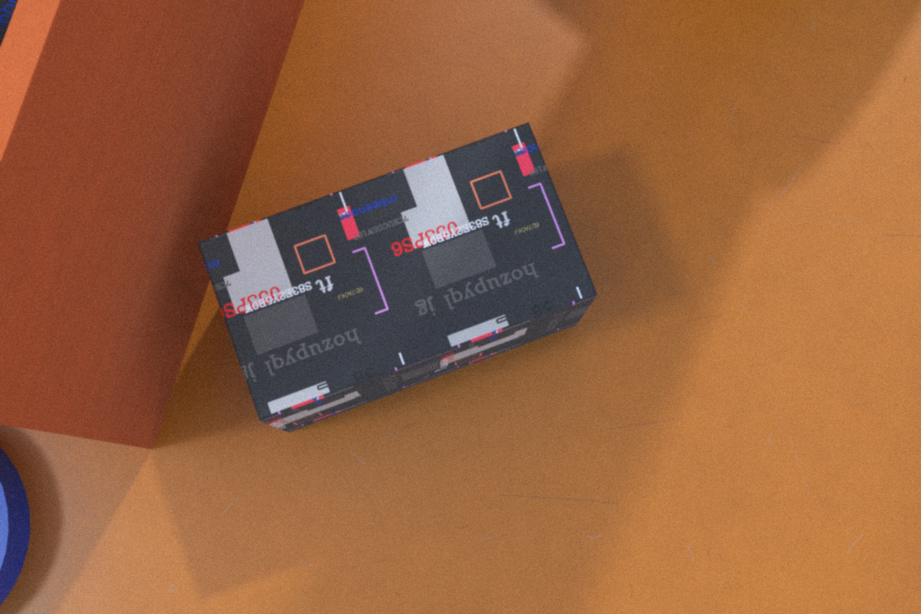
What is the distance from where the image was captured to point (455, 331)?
1.372ft

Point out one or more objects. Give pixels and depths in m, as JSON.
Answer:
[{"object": "box", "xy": [398, 280], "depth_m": 0.421}]

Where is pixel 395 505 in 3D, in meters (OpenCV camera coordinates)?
(-0.025, 0.077, 0.483)

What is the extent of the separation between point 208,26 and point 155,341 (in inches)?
4.56

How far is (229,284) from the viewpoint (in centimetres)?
42.0

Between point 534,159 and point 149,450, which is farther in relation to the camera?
point 149,450

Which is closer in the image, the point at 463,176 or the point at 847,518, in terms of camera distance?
the point at 463,176

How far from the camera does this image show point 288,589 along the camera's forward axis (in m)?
0.478

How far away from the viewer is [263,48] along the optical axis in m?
0.473

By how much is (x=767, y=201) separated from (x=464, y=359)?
142 millimetres

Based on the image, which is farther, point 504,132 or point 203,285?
point 203,285

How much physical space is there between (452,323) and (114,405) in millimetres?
117

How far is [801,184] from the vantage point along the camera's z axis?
0.504 metres

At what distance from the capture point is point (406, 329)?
0.418 metres

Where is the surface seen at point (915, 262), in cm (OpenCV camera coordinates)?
(18.3, -1.8, 49.9)

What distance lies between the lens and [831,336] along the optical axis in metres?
0.494

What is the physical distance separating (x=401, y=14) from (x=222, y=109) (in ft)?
0.350

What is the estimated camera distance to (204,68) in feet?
1.333
